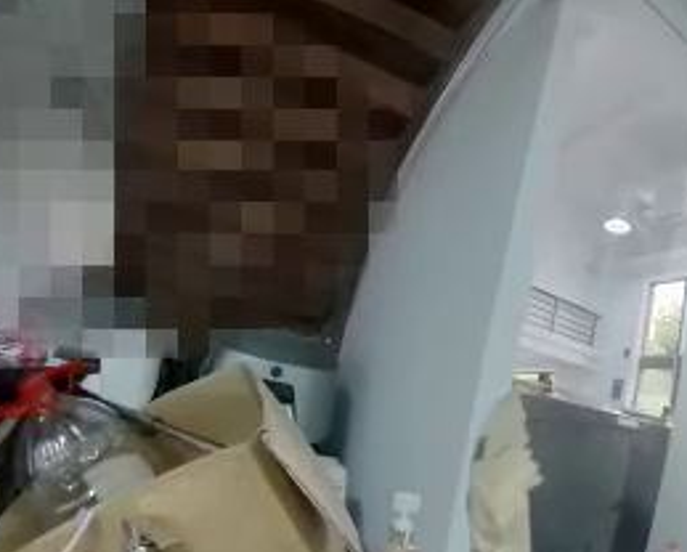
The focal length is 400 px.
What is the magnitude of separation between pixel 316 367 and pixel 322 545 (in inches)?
42.48

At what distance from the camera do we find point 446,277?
1.313m

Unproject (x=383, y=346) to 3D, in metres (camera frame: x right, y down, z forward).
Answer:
(0.171, 0.314, 1.831)

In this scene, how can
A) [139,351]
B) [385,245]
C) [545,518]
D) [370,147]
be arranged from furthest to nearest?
[385,245] > [370,147] > [139,351] > [545,518]

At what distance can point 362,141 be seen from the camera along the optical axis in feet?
6.494

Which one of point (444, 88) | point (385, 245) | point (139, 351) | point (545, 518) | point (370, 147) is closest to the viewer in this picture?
point (545, 518)

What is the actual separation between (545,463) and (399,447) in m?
0.512

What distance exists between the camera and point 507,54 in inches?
60.13

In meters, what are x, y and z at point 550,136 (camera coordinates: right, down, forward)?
(0.558, -0.437, 1.076)

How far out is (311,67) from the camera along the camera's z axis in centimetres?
173.1

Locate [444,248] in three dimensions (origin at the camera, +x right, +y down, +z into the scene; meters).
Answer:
(0.347, -0.107, 1.431)

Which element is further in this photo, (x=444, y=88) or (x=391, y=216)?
(x=391, y=216)

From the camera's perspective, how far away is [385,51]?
170.9 centimetres

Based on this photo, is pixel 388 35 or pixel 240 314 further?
pixel 240 314

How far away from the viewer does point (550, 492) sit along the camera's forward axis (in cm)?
92.6

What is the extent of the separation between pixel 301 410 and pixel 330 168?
119.9 centimetres

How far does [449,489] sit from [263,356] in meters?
0.933

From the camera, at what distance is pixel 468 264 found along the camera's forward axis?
1.181m

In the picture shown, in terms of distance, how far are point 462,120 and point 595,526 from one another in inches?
69.05

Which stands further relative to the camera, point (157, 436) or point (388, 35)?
point (388, 35)

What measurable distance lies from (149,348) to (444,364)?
1105 mm

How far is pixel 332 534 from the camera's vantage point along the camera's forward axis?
0.615 metres

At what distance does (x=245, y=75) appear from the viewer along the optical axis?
6.098 feet
